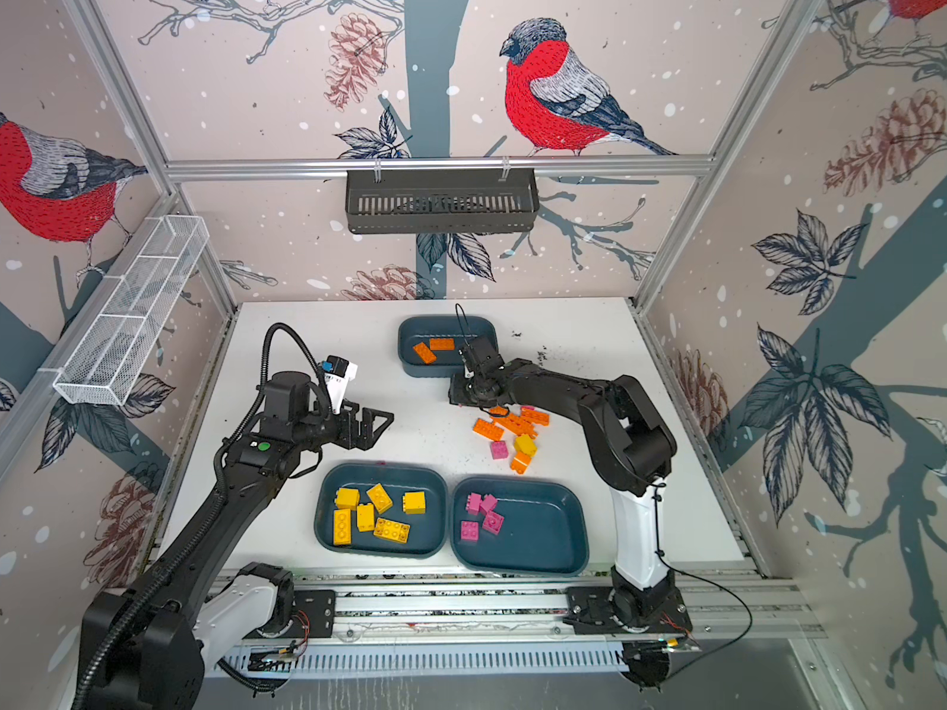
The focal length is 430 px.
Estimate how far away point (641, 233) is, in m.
1.114
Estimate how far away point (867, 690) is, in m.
0.670
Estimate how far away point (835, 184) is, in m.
0.680
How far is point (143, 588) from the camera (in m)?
0.414
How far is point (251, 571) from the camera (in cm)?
65.6
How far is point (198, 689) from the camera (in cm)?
43.8
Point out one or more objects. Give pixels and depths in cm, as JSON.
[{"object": "yellow tall lego brick", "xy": [366, 512], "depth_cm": 83.9}, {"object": "yellow square lego brick", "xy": [414, 502], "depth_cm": 85.3}, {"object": "yellow long lego brick", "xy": [342, 518], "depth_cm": 85.2}, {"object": "yellow flat lego brick", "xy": [377, 494], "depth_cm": 87.7}, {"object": "yellow small lego brick", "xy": [526, 444], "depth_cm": 93.8}, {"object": "aluminium mounting rail", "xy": [428, 614], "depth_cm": 75.3}]
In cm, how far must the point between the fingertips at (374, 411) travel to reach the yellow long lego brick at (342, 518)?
23.5
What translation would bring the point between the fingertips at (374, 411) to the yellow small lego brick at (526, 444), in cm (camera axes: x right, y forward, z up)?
31.8, 13.8, -9.5
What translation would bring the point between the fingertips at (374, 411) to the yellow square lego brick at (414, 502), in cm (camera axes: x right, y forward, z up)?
7.4, 5.3, -18.8
